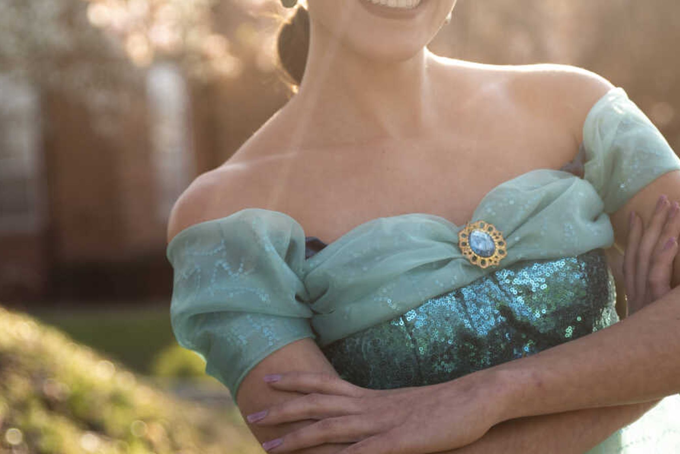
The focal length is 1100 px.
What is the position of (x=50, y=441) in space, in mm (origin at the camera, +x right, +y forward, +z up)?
(-1651, 6229, -1230)

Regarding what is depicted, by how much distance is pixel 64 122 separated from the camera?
21.0 metres

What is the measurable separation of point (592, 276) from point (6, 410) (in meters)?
4.92

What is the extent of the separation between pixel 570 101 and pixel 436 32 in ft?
1.06

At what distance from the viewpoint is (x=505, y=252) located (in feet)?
7.09

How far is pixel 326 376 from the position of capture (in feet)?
6.65

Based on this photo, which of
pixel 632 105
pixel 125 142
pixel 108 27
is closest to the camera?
pixel 632 105

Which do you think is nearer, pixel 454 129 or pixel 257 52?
pixel 454 129

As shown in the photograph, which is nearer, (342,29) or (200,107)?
(342,29)

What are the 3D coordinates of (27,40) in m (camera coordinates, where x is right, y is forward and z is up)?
(-5.09, 17.47, 3.04)

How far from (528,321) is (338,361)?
1.23 ft

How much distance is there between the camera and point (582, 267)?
7.37 ft

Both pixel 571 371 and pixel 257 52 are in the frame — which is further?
pixel 257 52

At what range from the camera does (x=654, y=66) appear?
17464 mm

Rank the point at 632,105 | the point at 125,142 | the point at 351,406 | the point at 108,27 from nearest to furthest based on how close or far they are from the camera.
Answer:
1. the point at 351,406
2. the point at 632,105
3. the point at 108,27
4. the point at 125,142

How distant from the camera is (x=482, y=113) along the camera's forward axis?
2395mm

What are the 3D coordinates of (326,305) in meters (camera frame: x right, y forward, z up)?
(-0.03, 2.14, -0.15)

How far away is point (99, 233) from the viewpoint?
2109 cm

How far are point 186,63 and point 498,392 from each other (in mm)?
15351

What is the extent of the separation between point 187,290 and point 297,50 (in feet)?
2.73

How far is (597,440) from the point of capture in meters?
2.11

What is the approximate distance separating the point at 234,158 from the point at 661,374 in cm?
94

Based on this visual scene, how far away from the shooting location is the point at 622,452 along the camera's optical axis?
2.34 m
